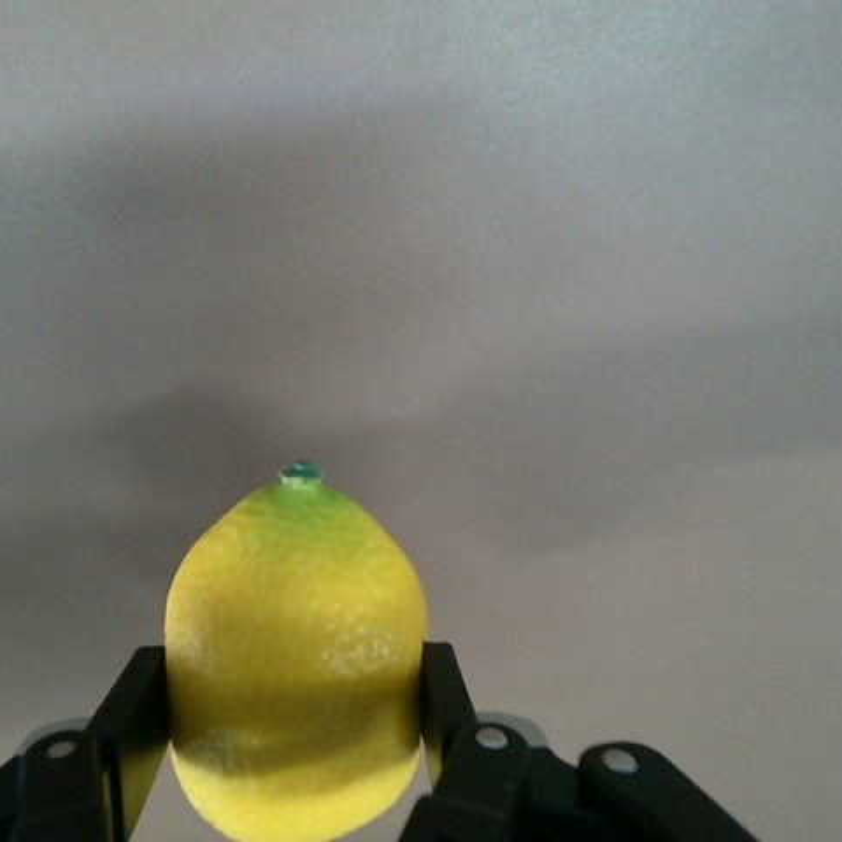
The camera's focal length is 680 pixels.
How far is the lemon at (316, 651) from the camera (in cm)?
14.7
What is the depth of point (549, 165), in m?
0.214
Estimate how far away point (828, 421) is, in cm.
24.3
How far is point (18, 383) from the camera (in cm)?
26.3
